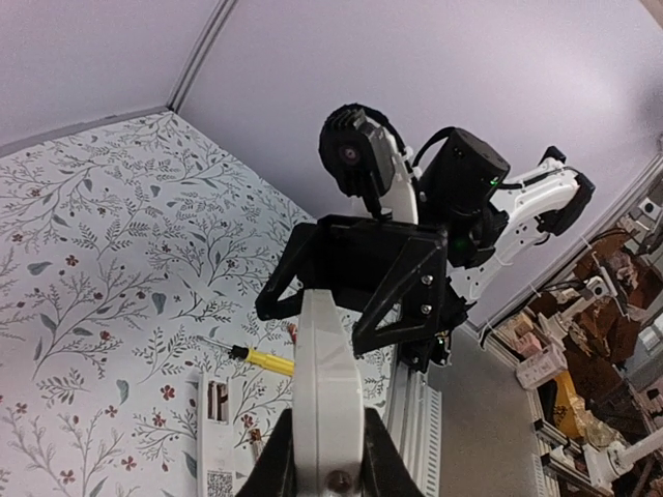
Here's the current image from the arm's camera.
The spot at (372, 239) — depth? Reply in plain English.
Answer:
Somewhere near 23.6 centimeters.
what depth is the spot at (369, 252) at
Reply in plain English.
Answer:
Around 24.1 centimeters.
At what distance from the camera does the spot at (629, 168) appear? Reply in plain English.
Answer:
Around 61.5 centimeters.
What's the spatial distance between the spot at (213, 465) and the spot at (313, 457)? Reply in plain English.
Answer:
It's about 29.3 centimeters.
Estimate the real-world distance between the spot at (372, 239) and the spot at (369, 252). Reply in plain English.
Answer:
Roughly 1.0 centimeters in a straight line.
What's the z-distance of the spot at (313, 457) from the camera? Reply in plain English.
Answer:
The spot at (313, 457) sits about 6.6 centimeters away.
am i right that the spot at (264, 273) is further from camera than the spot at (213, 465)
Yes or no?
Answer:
Yes.
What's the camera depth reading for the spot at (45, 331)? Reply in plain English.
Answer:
It's about 27.8 centimeters away.
